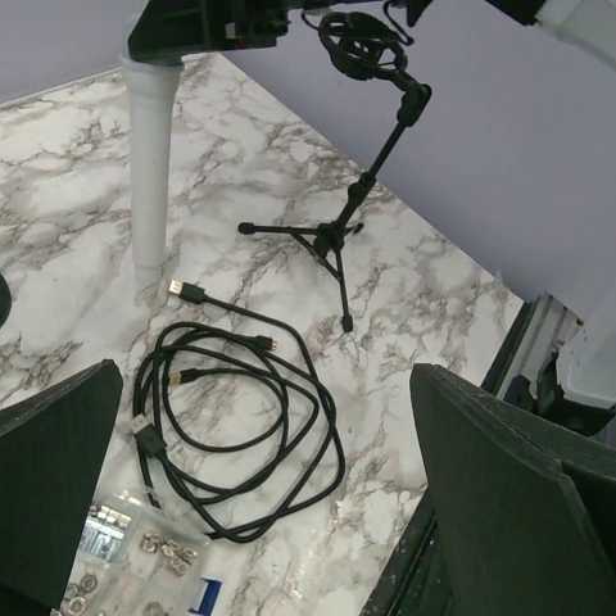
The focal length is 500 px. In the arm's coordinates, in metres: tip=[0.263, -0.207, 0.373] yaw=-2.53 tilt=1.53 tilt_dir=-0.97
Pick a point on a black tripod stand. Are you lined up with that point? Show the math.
Black tripod stand: pixel (356, 39)
Going straight down, the gripper lands at: (139, 578)
Gap right in the image ≈ 0.099 m
Gap up in the image ≈ 0.432 m
Image right, in the arm's axes = (cos(yaw), sin(yaw)) = (cos(-2.53), sin(-2.53)) = (-0.819, -0.574)
Image up, in the arm's axes = (-sin(yaw), cos(yaw)) = (0.574, -0.819)
Move = gap right · image right + gap up · image up = 0.099 · (-0.819, -0.574) + 0.432 · (0.574, -0.819) = (0.167, -0.411) m
Goal = tip + move = (0.263, -0.207) + (0.167, -0.411) = (0.430, -0.618) m
Length of the move = √(0.167² + (-0.411)²) = 0.444 m
Lined up (within 0.02 m)? 0.444 ≥ 0.02, so no
